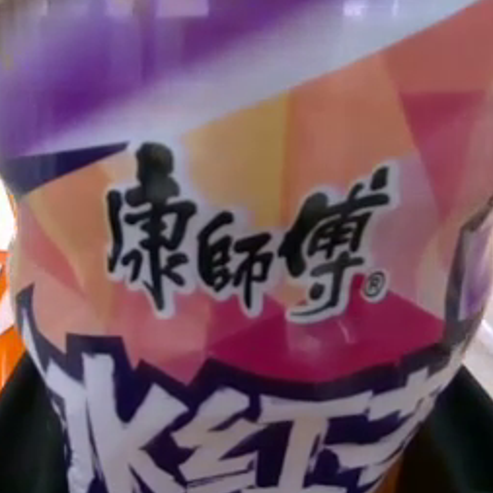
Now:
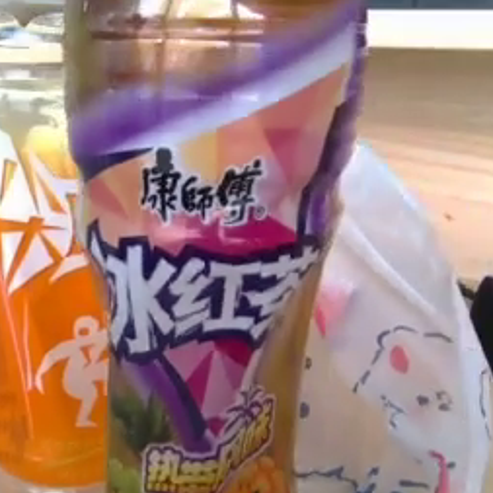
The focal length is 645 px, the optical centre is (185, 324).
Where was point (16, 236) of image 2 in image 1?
out of view
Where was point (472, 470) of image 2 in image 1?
out of view
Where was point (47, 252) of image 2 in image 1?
hidden
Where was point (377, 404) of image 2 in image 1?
out of view
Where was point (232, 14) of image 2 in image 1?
out of view
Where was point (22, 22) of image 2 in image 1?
out of view
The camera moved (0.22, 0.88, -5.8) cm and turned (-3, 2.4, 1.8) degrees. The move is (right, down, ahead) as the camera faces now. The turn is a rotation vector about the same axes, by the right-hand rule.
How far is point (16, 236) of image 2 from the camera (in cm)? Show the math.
In image 1: out of view, so can't triangulate
Estimated depth ≈ 20.6 cm
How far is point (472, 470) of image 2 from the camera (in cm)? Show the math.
In image 1: out of view, so can't triangulate
Estimated depth ≈ 19.9 cm
